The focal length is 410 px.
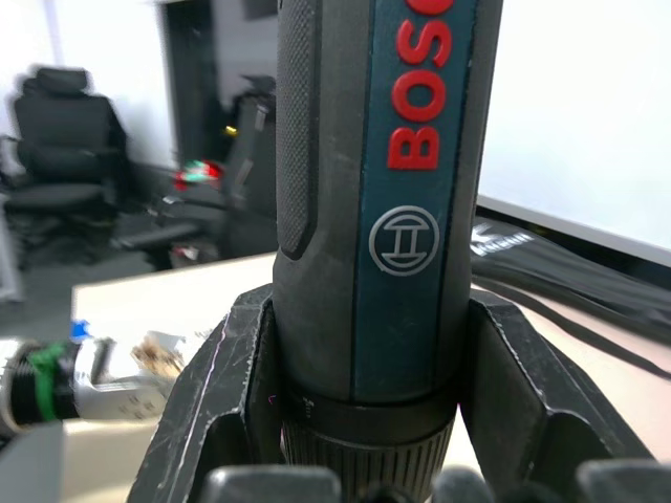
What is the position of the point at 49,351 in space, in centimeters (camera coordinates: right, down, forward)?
(-19.6, 7.2, 28.6)

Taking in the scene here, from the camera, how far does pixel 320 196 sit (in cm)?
6.2

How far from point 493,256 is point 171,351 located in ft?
1.786

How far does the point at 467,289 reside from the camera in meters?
0.073

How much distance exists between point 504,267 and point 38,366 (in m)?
0.592

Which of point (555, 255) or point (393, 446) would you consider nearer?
point (393, 446)

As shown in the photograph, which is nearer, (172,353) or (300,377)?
(300,377)

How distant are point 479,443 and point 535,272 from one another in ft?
2.021

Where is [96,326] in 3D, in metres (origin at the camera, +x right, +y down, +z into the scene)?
(-0.296, 0.099, 0.518)

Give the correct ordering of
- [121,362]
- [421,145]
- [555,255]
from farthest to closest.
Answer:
[555,255], [121,362], [421,145]

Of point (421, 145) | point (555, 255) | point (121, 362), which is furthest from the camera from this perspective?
point (555, 255)

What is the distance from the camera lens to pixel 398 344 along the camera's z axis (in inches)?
2.67

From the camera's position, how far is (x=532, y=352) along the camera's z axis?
0.064 meters

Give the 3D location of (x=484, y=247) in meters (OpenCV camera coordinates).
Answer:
(0.263, 0.000, 0.723)

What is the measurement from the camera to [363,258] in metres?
0.063

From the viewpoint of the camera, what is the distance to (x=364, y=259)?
0.063 metres

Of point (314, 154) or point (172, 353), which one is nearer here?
point (314, 154)

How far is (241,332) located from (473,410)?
0.147ft

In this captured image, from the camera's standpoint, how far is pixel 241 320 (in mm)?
72

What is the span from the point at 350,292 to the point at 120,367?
0.278 meters

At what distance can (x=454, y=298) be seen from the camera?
0.229 feet

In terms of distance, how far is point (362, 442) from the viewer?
73 mm
